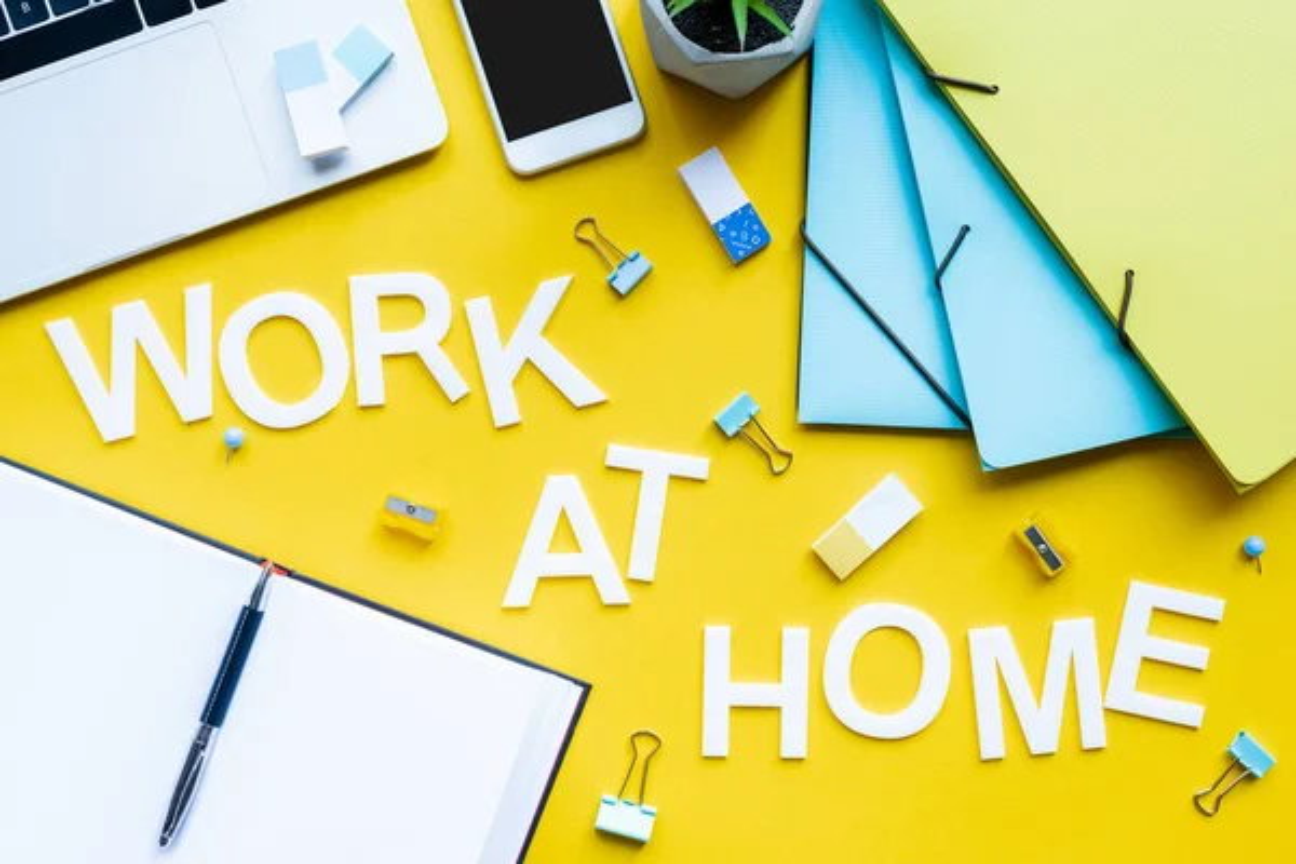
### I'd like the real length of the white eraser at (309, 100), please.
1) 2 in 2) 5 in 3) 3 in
1) 2 in

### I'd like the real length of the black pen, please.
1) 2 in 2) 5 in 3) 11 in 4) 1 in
2) 5 in

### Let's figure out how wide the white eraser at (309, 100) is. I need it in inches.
1 in

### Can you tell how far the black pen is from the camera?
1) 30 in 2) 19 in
1) 30 in

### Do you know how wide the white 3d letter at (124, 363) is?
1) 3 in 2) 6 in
1) 3 in

